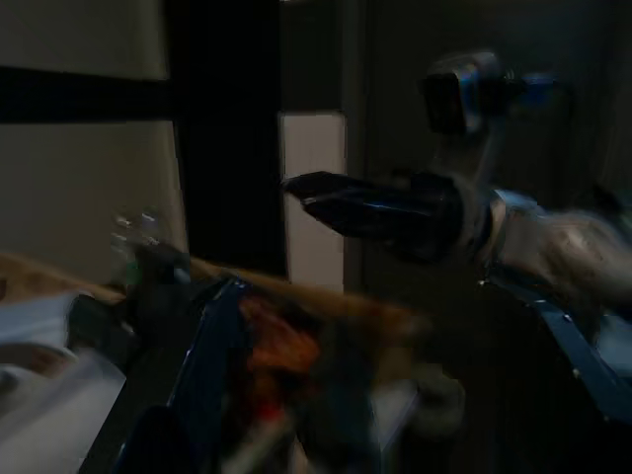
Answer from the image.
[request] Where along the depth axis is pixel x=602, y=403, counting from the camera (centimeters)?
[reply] Looks like 6.3 cm.
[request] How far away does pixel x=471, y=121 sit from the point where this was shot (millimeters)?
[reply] Its depth is about 270 mm.
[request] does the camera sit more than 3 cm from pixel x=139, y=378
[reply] yes
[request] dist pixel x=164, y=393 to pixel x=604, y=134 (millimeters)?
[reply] It's about 1074 mm.
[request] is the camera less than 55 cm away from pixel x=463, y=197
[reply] yes
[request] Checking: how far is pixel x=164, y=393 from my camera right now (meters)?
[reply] Close to 0.066 m.
